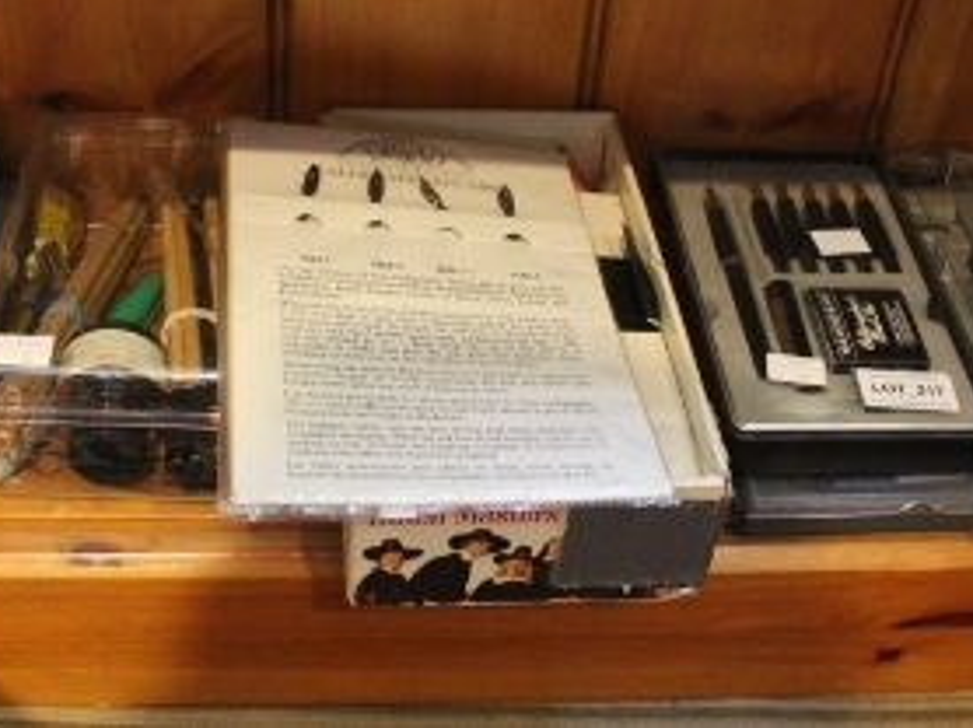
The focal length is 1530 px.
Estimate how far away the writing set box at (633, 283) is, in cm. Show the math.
Opposite edges: (446, 108), (687, 595)
True span parallel to the image plane ~ 27.2 cm
Span in pixels = sqrt((687 - 446)**2 + (595 - 108)**2) = 543 px
Distance = focal length * true span / span in pixels = 1530 * 27.2 / 543 = 76.6 cm
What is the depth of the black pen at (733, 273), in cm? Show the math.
Opposite edges: (705, 193), (765, 375)
True span parallel to the image plane ~ 10.9 cm
Span in pixels = sqrt((765 - 705)**2 + (375 - 193)**2) = 192 px
Distance = focal length * true span / span in pixels = 1530 * 10.9 / 192 = 86.9 cm
